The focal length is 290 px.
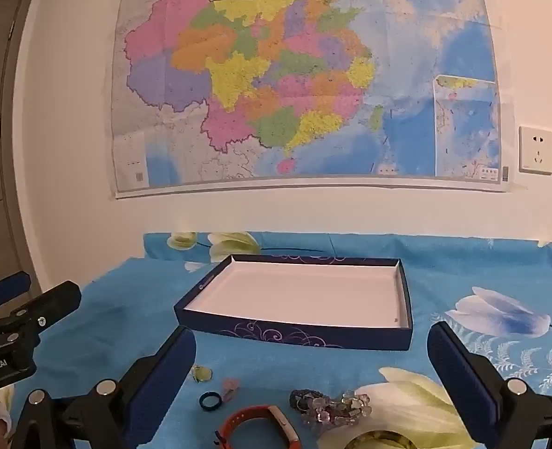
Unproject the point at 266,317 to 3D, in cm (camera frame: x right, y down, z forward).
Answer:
(-1.4, 12.2, 36.4)

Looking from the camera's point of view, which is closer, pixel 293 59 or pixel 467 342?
pixel 467 342

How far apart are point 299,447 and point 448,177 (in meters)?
0.478

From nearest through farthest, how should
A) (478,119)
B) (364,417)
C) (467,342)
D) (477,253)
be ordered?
(364,417)
(467,342)
(478,119)
(477,253)

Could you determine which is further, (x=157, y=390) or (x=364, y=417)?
(x=364, y=417)

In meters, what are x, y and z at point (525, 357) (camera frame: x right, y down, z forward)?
(0.270, 0.142, 0.196)

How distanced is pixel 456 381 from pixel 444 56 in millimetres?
534

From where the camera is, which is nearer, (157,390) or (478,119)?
(157,390)

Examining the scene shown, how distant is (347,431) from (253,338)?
6.50 inches

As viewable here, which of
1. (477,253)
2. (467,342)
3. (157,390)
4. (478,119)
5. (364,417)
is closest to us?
(157,390)

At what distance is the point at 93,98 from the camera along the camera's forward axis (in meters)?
0.667

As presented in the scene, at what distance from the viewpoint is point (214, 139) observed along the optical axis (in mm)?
572

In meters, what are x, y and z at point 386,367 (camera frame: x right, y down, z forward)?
(0.110, 0.144, 0.248)

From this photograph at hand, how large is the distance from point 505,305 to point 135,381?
1.429 ft

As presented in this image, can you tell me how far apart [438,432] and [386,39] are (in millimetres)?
570

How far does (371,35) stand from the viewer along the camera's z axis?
41.5 centimetres

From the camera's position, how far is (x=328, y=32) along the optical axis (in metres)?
0.438

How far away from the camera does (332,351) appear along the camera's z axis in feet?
0.939

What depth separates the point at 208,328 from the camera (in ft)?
1.112

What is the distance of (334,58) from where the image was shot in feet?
1.476

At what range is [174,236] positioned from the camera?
2.128 ft

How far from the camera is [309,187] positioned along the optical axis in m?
0.535

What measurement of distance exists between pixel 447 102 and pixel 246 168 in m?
0.404
